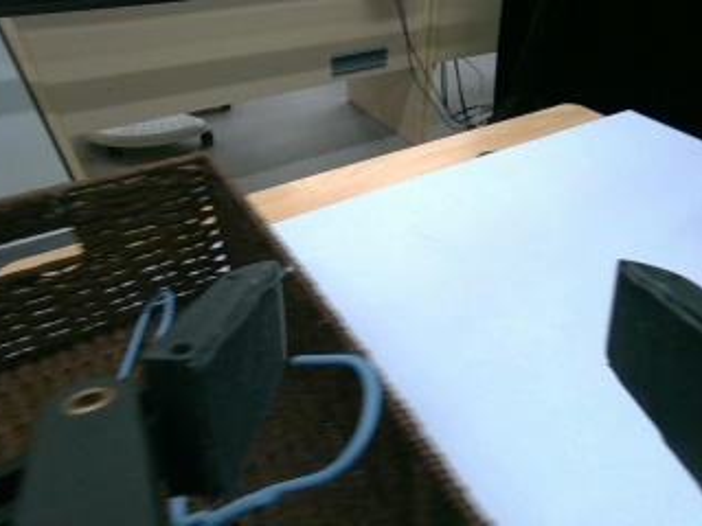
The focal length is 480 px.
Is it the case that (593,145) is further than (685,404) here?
Yes

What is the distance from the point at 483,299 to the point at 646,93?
947 mm

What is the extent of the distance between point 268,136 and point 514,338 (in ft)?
5.666

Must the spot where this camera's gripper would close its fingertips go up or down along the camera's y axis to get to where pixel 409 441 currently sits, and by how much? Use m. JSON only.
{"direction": "down", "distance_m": 0.057}

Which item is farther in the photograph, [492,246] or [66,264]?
[492,246]

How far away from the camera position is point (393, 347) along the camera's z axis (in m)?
0.349

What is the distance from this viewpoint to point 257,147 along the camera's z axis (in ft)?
6.105

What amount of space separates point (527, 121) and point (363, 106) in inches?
59.89

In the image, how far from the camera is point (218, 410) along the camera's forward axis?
0.072 metres

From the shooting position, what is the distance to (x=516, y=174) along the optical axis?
531 millimetres

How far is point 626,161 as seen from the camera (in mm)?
548

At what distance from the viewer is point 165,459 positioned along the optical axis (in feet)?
0.237

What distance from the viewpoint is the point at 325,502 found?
264 mm

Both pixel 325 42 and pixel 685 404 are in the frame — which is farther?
pixel 325 42

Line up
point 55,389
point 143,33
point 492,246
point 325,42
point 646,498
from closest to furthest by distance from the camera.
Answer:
1. point 646,498
2. point 55,389
3. point 492,246
4. point 143,33
5. point 325,42

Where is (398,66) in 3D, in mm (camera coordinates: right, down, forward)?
(163, -665, 1600)

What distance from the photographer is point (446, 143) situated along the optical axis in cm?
62.6

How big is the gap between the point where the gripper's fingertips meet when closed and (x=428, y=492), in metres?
0.091

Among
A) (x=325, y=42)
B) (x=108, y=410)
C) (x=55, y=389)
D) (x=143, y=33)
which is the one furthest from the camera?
(x=325, y=42)

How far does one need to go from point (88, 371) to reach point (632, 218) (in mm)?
495

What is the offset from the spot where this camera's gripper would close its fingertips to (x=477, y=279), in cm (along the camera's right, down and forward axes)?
(8.8, 0.7, 28.9)

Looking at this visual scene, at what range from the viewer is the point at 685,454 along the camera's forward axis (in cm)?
7.3

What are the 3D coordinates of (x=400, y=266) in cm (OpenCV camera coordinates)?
(4.4, 0.3, 41.8)

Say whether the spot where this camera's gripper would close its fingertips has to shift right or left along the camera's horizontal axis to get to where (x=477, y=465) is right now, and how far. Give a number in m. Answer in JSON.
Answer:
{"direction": "right", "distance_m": 0.055}

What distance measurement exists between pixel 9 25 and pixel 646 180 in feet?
4.281

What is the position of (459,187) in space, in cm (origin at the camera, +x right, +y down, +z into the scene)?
(12.0, -8.3, 51.3)

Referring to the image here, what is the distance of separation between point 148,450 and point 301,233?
404 millimetres
